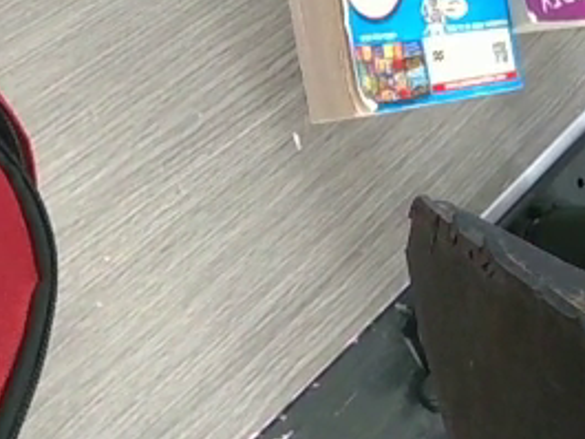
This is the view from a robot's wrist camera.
Point [581, 404] and point [477, 65]: which of them is farther from the lens? Answer in a sentence.
Point [477, 65] is the more distant one.
Point [500, 104] and point [290, 109]: which of them is farther from the lens? Answer in a sentence.
Point [500, 104] is the more distant one.
Point [371, 415] and point [188, 380]: which of them is farther from the lens? Answer in a sentence.
Point [371, 415] is the more distant one.
Work out how far point [374, 181] is from the camera's viewpoint. Tell me briefly.
Estimated at 44.2 centimetres.
